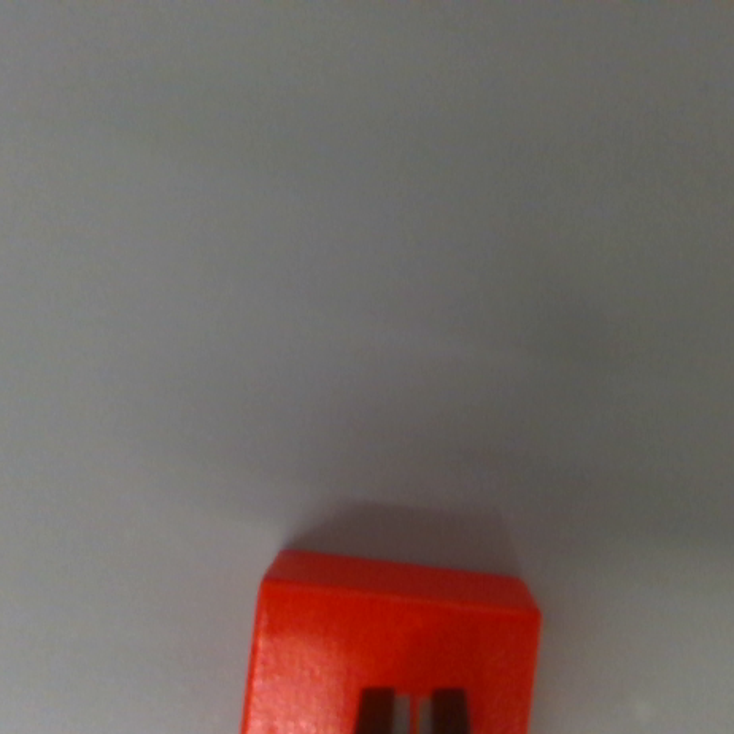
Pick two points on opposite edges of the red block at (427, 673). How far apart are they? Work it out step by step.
Real span: about 4.4 cm
Edges: (249, 653), (533, 686)
Span in the image = sqrt((533 - 249)^2 + (686 - 653)^2) = 286 px
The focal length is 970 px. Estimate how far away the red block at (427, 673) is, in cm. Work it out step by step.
Distance from the camera = focal length * real span / span in the image = 970 * 4.4 / 286 = 14.9 cm
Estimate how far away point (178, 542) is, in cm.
16.7
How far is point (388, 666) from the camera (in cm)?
14.9
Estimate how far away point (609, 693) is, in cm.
17.0
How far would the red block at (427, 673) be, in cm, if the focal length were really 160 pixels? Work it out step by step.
Distance from the camera = focal length * real span / span in the image = 160 * 4.4 / 286 = 2.5 cm
